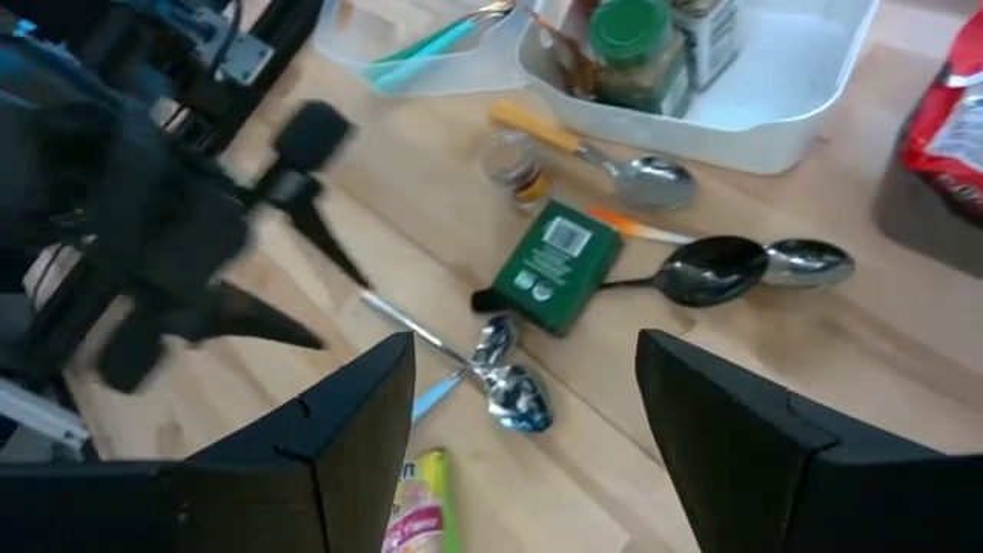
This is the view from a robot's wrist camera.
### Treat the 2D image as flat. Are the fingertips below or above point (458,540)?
Above.

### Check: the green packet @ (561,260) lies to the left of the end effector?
No.

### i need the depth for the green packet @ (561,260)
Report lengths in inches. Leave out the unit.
13.3

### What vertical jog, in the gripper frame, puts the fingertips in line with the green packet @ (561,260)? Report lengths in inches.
2.1 down

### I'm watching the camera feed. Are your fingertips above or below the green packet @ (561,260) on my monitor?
Below.

